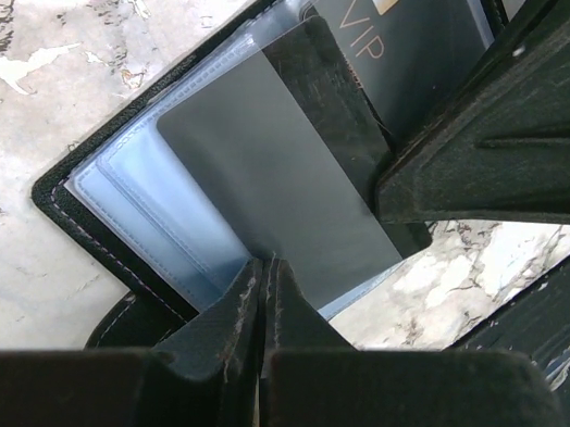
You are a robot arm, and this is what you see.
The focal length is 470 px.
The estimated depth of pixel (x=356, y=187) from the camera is 15cm.
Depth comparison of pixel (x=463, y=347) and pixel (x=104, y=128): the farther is pixel (x=463, y=347).
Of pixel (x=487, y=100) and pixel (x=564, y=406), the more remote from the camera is pixel (x=564, y=406).
